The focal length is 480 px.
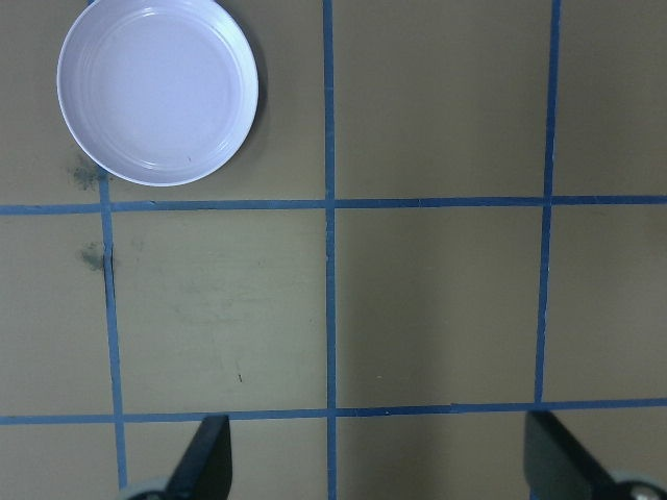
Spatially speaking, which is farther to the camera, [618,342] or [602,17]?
[618,342]

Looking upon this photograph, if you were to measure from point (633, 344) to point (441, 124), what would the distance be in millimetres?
338

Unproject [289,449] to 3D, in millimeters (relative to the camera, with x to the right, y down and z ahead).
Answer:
(-58, 233, 553)

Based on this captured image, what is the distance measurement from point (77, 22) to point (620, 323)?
2.164 feet

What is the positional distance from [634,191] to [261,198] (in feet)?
1.355

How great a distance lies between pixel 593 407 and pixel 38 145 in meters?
0.684

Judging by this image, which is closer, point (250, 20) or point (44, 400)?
point (250, 20)

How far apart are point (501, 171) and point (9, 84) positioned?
20.72 inches

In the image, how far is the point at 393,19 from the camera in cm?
50.3

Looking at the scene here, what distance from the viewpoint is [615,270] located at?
0.545 meters

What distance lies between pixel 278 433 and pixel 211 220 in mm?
254

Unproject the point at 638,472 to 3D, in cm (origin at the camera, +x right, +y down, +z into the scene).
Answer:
(35.9, 27.1, 57.5)

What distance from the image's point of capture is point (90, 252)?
0.518 metres

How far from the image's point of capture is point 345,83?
1.670ft

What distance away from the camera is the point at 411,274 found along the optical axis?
1.757 ft

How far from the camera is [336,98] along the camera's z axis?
510 millimetres

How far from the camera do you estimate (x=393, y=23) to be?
50.4cm

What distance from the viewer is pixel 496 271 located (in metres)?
0.539

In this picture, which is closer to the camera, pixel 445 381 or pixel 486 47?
pixel 486 47

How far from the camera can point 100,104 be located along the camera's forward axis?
495 millimetres

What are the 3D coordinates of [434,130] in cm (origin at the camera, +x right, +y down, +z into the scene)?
(10.2, -12.5, 51.9)
